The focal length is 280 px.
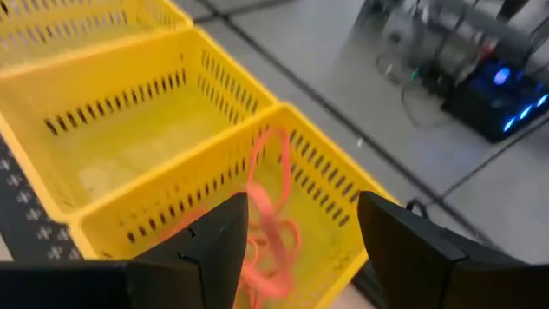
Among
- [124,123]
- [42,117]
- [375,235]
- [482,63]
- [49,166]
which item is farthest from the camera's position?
[482,63]

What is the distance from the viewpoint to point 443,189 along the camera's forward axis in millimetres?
1609

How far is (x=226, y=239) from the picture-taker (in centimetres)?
7.6

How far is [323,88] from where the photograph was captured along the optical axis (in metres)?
1.923

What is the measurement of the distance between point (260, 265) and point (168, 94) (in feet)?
0.569

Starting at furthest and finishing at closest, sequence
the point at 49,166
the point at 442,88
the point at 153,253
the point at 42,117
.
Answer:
the point at 442,88 → the point at 42,117 → the point at 49,166 → the point at 153,253

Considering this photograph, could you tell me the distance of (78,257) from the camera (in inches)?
6.87

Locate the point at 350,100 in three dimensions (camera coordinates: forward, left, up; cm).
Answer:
(190.7, -52.0, 36.9)

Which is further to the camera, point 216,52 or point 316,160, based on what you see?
point 216,52

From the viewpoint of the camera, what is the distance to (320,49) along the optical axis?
7.214ft

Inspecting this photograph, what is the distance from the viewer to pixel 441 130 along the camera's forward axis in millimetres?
1922

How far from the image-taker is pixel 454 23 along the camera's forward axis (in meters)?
2.262

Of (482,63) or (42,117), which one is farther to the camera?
(482,63)

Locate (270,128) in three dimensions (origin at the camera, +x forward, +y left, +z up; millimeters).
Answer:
(208, 3, 20)

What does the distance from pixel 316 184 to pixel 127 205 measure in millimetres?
130

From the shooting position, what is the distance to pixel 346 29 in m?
2.454

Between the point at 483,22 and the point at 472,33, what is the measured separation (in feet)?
0.997

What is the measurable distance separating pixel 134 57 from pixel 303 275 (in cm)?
20.8

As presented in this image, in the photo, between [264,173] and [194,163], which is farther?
[264,173]

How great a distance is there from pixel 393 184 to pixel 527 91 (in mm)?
1054

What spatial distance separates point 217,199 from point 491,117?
2274 mm

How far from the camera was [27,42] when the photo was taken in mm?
247

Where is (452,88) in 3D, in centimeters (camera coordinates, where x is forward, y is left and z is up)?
(217.3, -139.2, 51.2)
